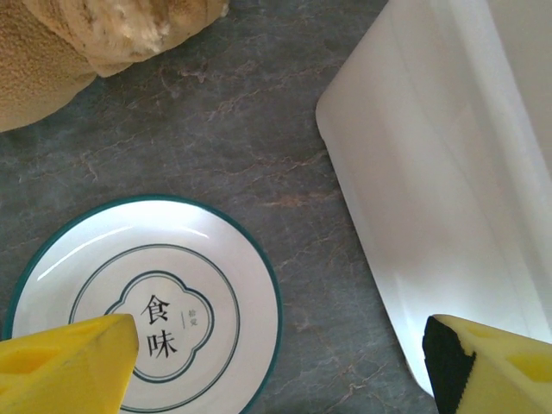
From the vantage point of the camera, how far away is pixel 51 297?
22.4cm

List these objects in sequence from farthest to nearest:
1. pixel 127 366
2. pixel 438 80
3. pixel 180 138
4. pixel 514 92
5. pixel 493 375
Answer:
pixel 180 138 > pixel 438 80 > pixel 514 92 > pixel 127 366 > pixel 493 375

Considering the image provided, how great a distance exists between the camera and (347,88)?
23.2 centimetres

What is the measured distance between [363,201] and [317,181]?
0.045m

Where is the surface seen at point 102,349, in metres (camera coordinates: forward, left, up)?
(0.080, 0.040, -0.034)

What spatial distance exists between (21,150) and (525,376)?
0.293 meters

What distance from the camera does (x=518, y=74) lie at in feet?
0.382

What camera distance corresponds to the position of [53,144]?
9.52 inches

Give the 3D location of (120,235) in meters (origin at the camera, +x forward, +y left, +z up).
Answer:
(0.238, 0.107, -0.019)

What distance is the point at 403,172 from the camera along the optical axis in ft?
0.684

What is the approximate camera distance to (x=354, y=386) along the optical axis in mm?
279

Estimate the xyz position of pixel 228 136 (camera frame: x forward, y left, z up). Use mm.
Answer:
(272, 35, 57)

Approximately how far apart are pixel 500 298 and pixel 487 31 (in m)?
0.121

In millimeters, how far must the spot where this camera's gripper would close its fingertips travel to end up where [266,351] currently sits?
171

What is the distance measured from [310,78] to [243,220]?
137 millimetres

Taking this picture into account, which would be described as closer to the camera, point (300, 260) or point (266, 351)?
point (266, 351)

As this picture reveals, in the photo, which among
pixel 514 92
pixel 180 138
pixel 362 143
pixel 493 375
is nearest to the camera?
pixel 493 375

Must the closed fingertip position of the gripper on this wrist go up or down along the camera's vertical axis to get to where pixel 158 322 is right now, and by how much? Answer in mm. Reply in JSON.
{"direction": "down", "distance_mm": 47}

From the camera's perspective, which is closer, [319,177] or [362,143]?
[362,143]

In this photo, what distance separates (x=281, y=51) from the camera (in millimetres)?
290

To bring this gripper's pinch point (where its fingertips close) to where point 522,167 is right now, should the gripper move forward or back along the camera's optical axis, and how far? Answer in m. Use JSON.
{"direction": "forward", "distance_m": 0.022}

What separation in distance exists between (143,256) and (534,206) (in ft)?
0.742

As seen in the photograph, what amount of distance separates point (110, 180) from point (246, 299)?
13.4cm

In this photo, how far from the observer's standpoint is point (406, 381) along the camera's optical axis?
0.290 meters

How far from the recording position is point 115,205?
0.759ft

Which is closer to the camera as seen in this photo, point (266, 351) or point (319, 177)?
point (266, 351)

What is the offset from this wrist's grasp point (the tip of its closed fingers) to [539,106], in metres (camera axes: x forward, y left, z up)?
(0.024, -0.092, 0.070)
